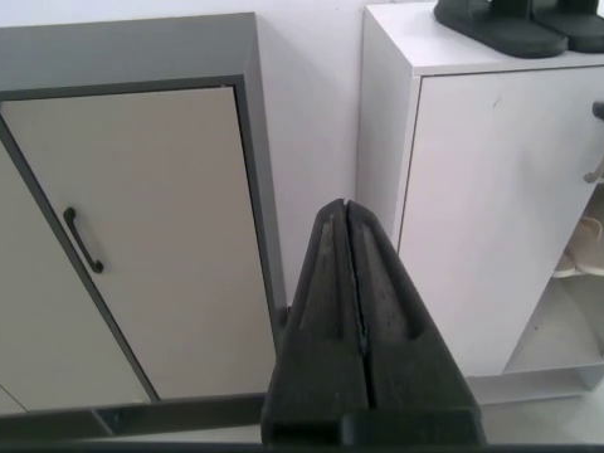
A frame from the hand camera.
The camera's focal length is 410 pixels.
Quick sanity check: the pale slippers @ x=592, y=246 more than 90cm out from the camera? no
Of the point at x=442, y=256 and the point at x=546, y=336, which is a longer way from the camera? the point at x=546, y=336
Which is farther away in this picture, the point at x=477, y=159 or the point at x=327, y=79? the point at x=327, y=79
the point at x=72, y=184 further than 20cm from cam yes
